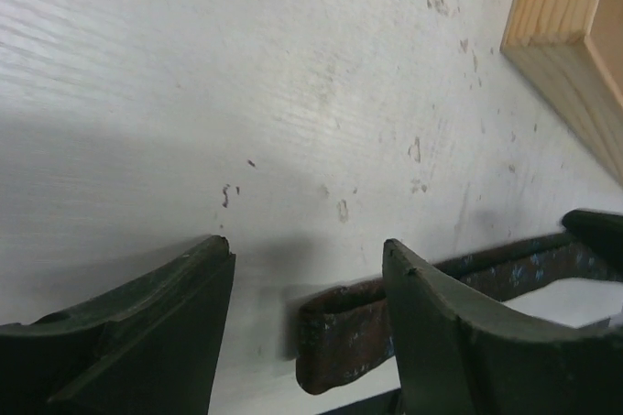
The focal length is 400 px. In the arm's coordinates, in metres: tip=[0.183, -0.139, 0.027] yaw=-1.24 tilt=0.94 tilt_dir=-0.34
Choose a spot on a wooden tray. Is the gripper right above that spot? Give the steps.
Wooden tray: pixel (591, 80)
Spot straight below the gripper: (270, 231)
Gap right in the picture ≈ 0.224 m
Gap up in the picture ≈ 0.073 m
Picture right, in the arm's axes = (cos(yaw), sin(yaw)) = (cos(-1.24), sin(-1.24)) = (0.325, -0.946)
Picture up, in the arm's axes = (-sin(yaw), cos(yaw)) = (0.946, 0.325)
Move = gap right × picture right + gap up × picture up = 0.224 × (0.325, -0.946) + 0.073 × (0.946, 0.325) = (0.142, -0.188) m
New position = tip + move = (0.183, -0.139) + (0.142, -0.188) = (0.325, -0.327) m
Distance to move = √(0.142² + (-0.188)²) = 0.236 m
Lined up (within 0.02 m)? 0.236 ≥ 0.02, so no
